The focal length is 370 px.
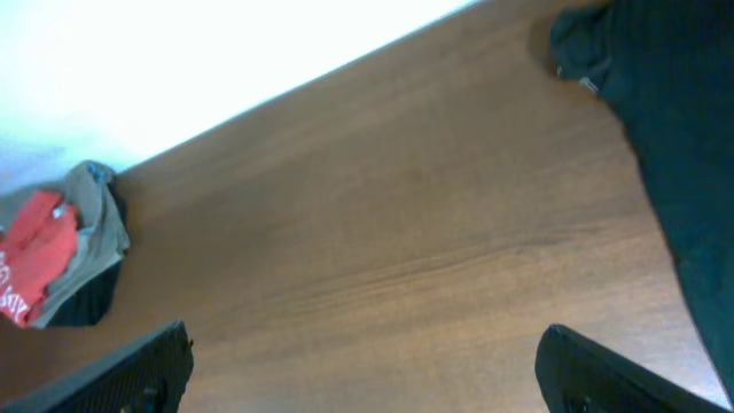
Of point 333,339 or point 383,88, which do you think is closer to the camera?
point 333,339

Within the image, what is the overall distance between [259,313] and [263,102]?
1.319 feet

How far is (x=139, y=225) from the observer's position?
2.507ft

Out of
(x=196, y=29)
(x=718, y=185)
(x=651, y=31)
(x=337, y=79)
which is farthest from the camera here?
(x=337, y=79)

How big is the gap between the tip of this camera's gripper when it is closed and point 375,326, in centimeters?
44.9

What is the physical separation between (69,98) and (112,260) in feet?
1.00

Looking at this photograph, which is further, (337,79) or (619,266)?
(337,79)

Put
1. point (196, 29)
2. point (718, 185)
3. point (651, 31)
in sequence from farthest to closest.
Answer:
point (196, 29) > point (651, 31) > point (718, 185)

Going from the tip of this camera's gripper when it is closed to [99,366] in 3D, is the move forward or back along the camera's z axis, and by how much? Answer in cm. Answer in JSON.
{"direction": "back", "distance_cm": 2.7}

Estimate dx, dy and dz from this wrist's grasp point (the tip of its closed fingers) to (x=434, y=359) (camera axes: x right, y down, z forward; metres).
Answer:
(0.092, 0.166, 0.386)

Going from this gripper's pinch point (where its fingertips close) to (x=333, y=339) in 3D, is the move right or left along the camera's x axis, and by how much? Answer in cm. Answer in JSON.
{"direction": "left", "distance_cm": 4.4}

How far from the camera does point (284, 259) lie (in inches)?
24.05

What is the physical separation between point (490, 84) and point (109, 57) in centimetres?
59.4

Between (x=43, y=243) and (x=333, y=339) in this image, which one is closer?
(x=333, y=339)

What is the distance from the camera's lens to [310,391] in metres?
0.53

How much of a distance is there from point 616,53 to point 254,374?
679mm

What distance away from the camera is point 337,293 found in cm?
55.8

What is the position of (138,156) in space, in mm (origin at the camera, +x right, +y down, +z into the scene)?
(-494, -106, 810)

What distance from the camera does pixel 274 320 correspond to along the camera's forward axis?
0.59 meters

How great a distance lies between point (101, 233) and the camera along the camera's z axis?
0.73 metres

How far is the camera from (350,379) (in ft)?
1.69

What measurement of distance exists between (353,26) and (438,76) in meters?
0.17

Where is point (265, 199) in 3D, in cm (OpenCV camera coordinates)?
(-17.4, -1.1, 66.2)

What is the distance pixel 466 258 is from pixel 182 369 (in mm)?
451

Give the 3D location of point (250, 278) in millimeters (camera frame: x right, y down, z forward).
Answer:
(-191, 123, 627)

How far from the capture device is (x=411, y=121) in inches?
23.55

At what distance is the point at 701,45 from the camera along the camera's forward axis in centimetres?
45.4
